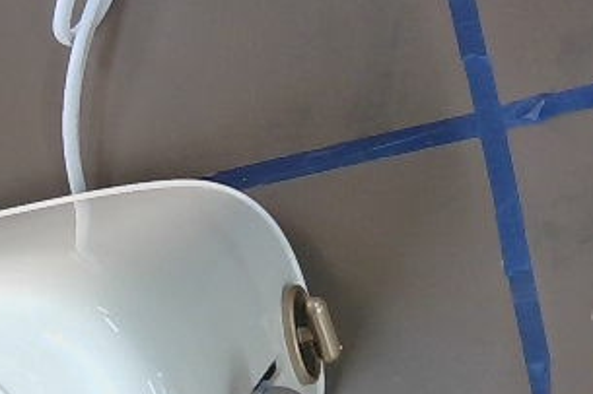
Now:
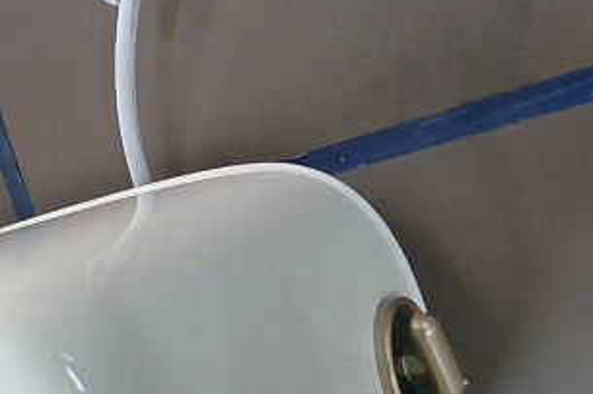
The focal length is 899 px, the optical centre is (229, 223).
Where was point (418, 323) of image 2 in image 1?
[312, 303]
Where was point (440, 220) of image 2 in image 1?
[318, 228]
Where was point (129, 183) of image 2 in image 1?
[67, 189]
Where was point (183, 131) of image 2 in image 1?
[113, 150]
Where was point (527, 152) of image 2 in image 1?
[384, 181]
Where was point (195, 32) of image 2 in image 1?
[129, 71]
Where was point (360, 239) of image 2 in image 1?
[266, 241]
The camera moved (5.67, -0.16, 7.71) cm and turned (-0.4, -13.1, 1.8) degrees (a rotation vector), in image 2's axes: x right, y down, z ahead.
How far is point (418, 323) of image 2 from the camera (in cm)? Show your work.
Same point in image 1: (312, 303)
Lens distortion: small
Corrected for the turn = (312, 303) rotated by (0.4, 13.1, -1.8) degrees = (530, 294)
Shift in x = 530 - 418 = 112 px
Pixels from centre = 530 - 229 = 301 px
Depth = (focal length * move right - pixels from centre * move ahead) / shift = (899 * 5.67 - 301 * 7.71) / 112 = (5097.33 - 2320.71) / 112 = 2776.62 / 112 = 24.8 cm
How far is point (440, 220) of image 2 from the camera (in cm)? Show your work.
Same point in image 1: (318, 228)
Lens distortion: small
Corrected for the turn = (318, 228) rotated by (0.4, 13.1, -1.8) degrees = (534, 215)
Shift in x = 534 - 440 = 94 px
Pixels from centre = 534 - 229 = 305 px
Depth = (focal length * move right - pixels from centre * move ahead) / shift = (899 * 5.67 - 305 * 7.71) / 94 = (5097.33 - 2351.55) / 94 = 2745.78 / 94 = 29.2 cm
